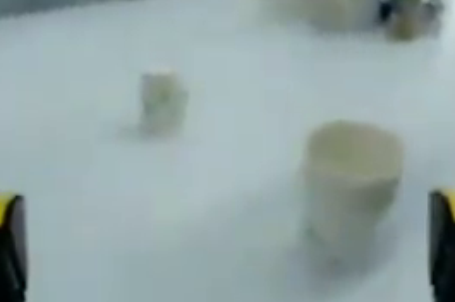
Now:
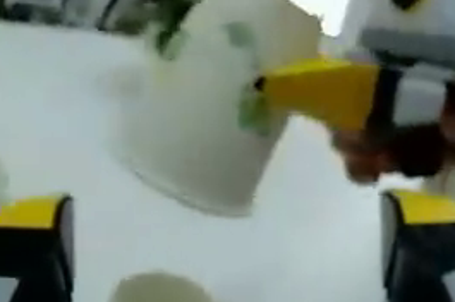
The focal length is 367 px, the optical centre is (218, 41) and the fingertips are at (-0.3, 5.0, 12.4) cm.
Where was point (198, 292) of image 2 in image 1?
[381, 132]
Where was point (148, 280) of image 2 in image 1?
[336, 125]
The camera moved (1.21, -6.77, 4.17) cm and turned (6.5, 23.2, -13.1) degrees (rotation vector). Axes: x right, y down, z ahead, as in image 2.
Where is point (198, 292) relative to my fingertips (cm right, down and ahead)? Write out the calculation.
Same point in image 1: (381, 132)
Lens distortion: too large to triangulate
Depth by eye ≈ 20.7 cm
Right of the camera ≈ -1.4 cm
Down from the camera ≈ 17.1 cm
Offset = (right, down, depth) - fingertips = (-1.4, 17.1, 20.7) - (-0.3, 5.0, 12.4) = (-1.1, 12.1, 8.3) cm
Would closing now pinch that exact spot? no
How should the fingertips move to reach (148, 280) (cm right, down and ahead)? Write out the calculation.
Same point in image 1: (336, 125)
Lens distortion: too large to triangulate
Depth by eye ≈ 20.7 cm
Right of the camera ≈ -4.7 cm
Down from the camera ≈ 16.2 cm
Offset = (right, down, depth) - fingertips = (-4.7, 16.2, 20.7) - (-0.3, 5.0, 12.4) = (-4.4, 11.2, 8.3) cm
Would closing now pinch that exact spot? no
